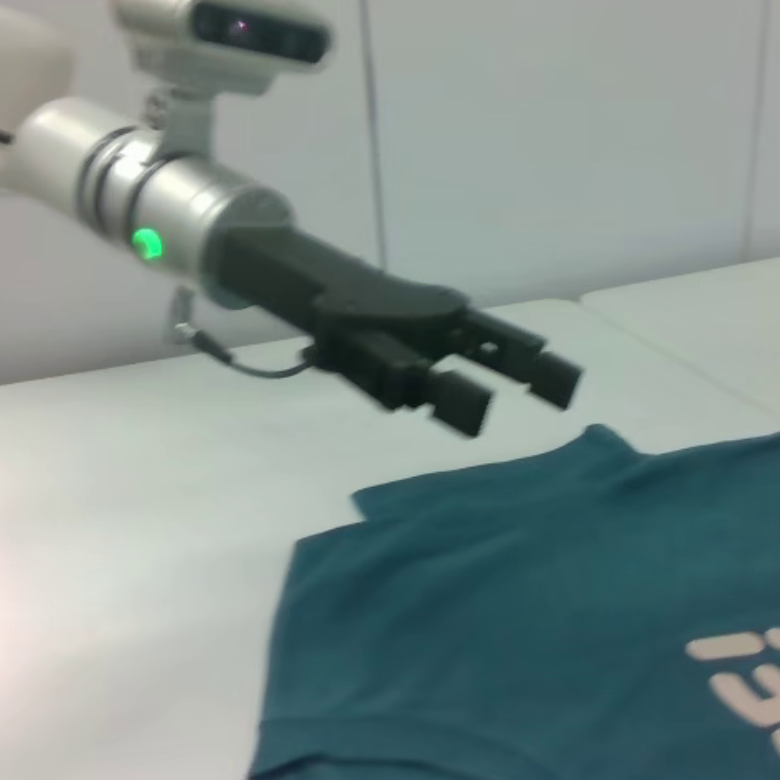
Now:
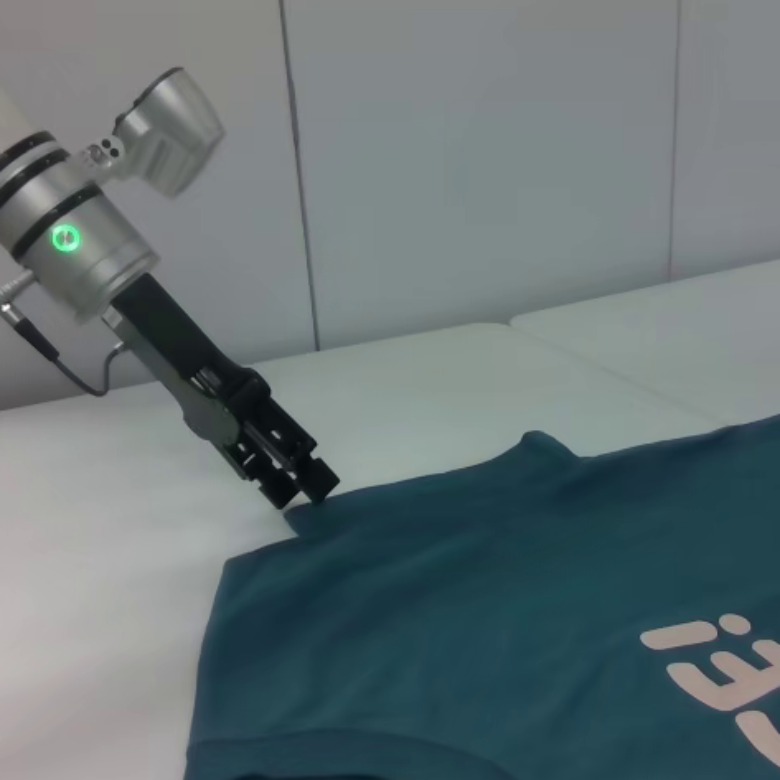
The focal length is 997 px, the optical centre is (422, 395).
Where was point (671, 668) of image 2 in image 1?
[715, 679]
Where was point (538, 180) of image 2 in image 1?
[618, 159]
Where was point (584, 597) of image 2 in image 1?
[636, 601]
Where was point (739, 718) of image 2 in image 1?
[777, 733]
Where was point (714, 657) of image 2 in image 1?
[758, 670]
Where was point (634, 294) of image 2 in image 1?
[709, 275]
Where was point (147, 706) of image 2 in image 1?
[221, 680]
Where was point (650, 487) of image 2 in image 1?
[709, 489]
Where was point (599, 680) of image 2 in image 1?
[644, 686]
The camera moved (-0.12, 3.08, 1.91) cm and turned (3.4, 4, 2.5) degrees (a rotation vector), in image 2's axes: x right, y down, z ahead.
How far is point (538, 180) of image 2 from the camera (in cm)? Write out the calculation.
Match in image 1: (618, 159)
Lens distortion: small
Corrected for the turn = (618, 159) rotated by (-3.4, -4, -2.5) degrees = (536, 216)
Disparity in y = 216 − 180 = 36 px
Pixels from centre = 216 − 395 = -179 px
Depth = (focal length × move down − pixels from centre × move ahead) / disparity = (997 × 3.08 − (-179) × 1.91) / 36 = (3070.76 − (-341.89)) / 36 = 3412.65 / 36 = 94.8 cm
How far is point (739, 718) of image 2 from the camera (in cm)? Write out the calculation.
Match in image 1: (777, 733)
Lens distortion: small
Corrected for the turn = (777, 733) rotated by (-3.4, -4, -2.5) degrees = (723, 777)
Disparity in y = 777 − 718 = 59 px
Pixels from centre = 777 − 395 = 382 px
Depth = (focal length × move down − pixels from centre × move ahead) / disparity = (997 × 3.08 − 382 × 1.91) / 59 = (3070.76 − 729.62) / 59 = 2341.14 / 59 = 39.7 cm
